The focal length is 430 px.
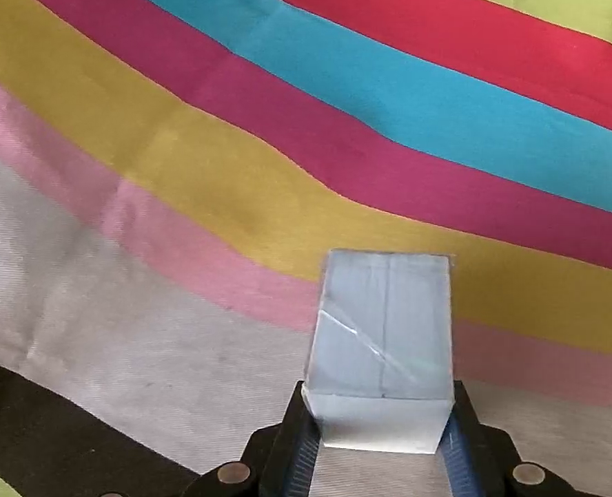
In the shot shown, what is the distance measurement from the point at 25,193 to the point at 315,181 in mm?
121

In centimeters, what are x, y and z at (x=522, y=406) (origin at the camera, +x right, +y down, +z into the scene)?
(6.6, 4.9, 11.3)

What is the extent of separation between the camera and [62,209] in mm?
136

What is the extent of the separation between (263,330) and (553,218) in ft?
0.440

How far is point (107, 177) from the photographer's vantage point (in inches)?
5.75

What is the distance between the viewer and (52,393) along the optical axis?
134 mm

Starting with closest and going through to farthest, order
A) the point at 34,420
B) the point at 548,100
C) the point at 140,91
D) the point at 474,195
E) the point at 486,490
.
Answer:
the point at 486,490, the point at 34,420, the point at 140,91, the point at 474,195, the point at 548,100

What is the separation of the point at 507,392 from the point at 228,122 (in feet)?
0.495

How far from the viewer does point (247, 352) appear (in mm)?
142

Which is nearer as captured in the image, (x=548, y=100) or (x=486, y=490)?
(x=486, y=490)

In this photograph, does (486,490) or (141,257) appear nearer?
(486,490)

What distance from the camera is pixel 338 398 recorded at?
87mm

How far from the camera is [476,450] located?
0.248 feet

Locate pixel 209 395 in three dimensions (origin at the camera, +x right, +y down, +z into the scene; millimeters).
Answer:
(-33, 48, 133)

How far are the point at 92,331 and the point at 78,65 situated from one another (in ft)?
0.347

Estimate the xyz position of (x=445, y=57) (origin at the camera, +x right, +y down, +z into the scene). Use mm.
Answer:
(79, -116, 227)

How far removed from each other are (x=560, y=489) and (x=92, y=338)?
0.150 metres

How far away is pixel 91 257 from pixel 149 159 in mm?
43

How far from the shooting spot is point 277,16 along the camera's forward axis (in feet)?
0.698

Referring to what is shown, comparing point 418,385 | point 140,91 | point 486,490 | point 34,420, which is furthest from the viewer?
point 140,91

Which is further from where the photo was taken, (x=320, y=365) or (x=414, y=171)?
(x=414, y=171)

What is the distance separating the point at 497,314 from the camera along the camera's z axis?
0.456ft

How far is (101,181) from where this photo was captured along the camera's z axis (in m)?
0.145
